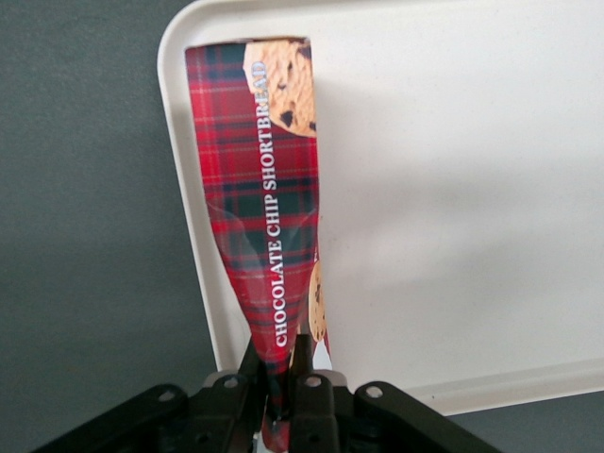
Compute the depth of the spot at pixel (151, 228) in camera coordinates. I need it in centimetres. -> ~21 cm
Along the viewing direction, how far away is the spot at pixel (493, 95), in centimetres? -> ~21 cm
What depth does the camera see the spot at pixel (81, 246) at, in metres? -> ~0.21 m
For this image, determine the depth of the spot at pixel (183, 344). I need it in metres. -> ~0.23 m
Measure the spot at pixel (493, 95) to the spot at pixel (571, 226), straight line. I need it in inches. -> ~4 in
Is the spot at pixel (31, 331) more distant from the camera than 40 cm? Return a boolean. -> false
